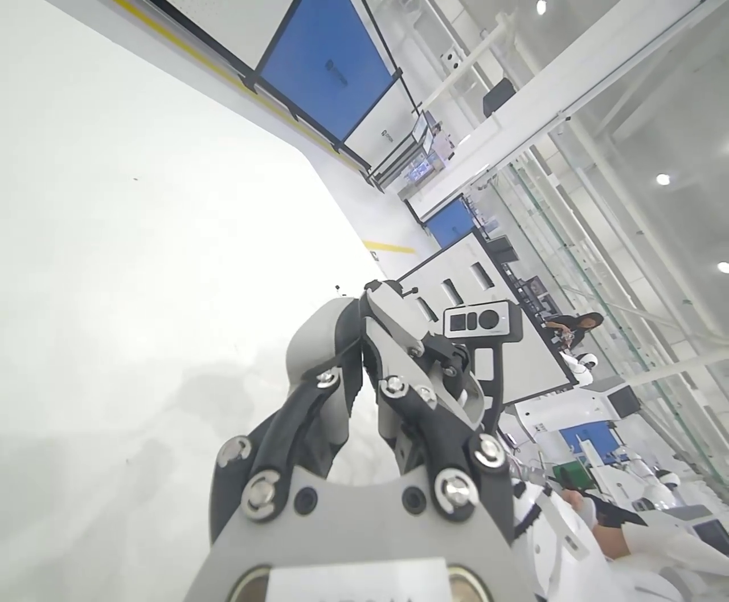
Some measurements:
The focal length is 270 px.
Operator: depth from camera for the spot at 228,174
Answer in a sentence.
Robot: Along the camera's viewing axis, the spot at 228,174 is 34.1 cm out.
